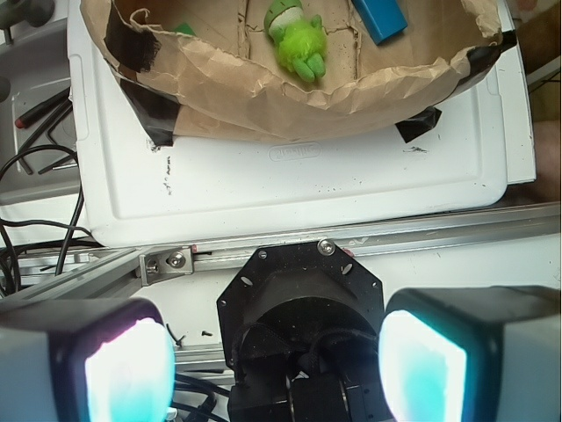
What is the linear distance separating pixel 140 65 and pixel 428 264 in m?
0.297

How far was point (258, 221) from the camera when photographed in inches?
11.22

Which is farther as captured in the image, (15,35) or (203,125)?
(15,35)

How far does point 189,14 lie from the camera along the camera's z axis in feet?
0.880

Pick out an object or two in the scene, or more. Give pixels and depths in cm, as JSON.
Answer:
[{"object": "metal rail", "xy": [237, 252], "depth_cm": 29.0}]

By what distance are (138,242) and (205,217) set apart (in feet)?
0.245

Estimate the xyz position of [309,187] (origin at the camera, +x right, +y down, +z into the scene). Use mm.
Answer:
(42, -27, 283)

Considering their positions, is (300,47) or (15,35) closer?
(300,47)

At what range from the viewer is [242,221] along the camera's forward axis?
11.26 inches

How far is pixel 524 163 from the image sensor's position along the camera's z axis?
271mm

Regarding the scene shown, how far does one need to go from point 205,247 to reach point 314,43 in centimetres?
21.0

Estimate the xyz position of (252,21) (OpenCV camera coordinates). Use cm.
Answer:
(-1.4, -18.5, 26.9)

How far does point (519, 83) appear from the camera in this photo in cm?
27.2

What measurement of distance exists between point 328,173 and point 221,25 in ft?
0.574

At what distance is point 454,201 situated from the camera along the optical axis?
275 mm

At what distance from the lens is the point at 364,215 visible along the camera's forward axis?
27.9cm

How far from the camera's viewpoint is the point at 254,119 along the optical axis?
17.6cm
